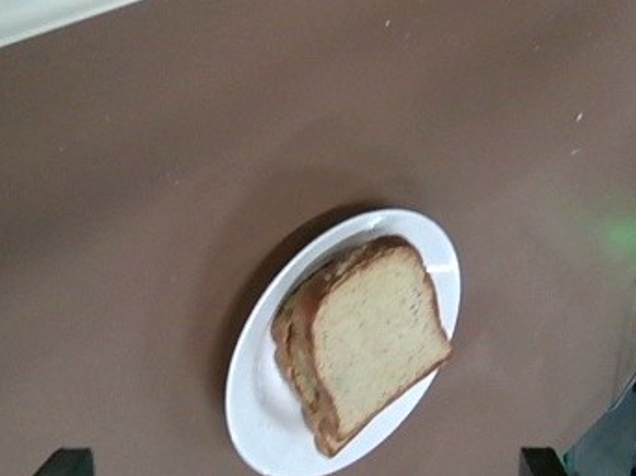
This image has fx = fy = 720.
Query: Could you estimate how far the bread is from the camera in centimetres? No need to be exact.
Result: 50
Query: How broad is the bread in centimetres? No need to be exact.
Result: 13
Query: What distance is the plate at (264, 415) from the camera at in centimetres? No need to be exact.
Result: 53
